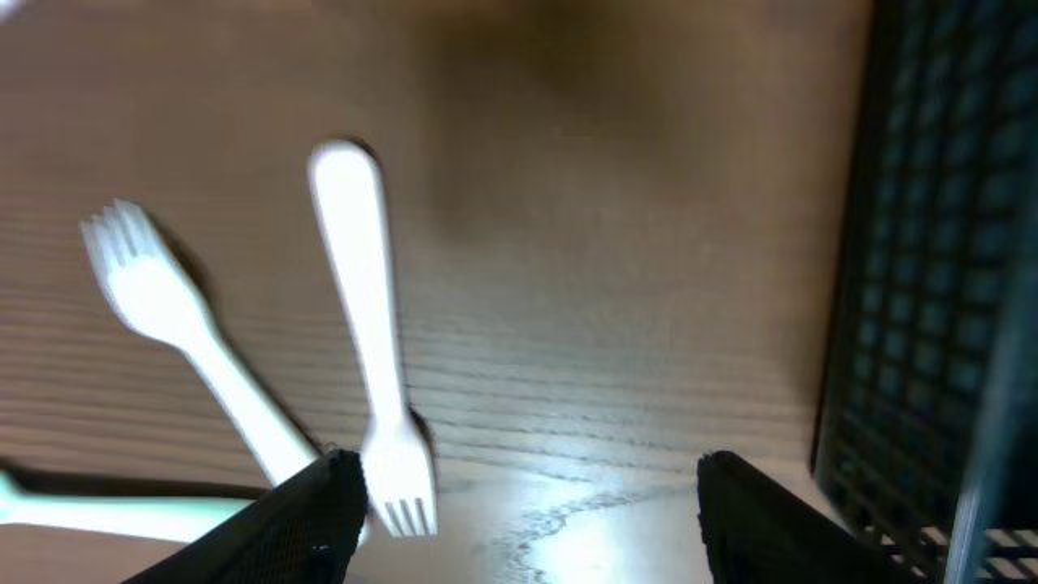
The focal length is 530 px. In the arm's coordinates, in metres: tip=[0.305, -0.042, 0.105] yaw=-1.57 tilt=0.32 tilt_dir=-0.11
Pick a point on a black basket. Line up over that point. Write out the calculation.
Black basket: pixel (928, 420)
Where the gripper would land: (509, 339)
Error right in the picture ~ 0.119 m
Error up in the picture ~ -0.009 m
Picture right, in the arm's axes = (cos(yaw), sin(yaw)) = (cos(-1.57), sin(-1.57)) = (0.001, -1.000)
Picture up, in the arm's axes = (-sin(yaw), cos(yaw)) = (1.000, 0.001)
Move = error right * picture right + error up * picture up = 0.119 * (0.001, -1.000) + (-0.009) * (1.000, 0.001) = (-0.009, -0.119) m
Target = tip + move = (0.305, -0.042) + (-0.009, -0.119) = (0.296, -0.161) m
Length of the move = sqrt((-0.009)**2 + (-0.119)**2) = 0.119 m
Lined up before moving (within 0.02 m)? 0.119 >= 0.02, so no
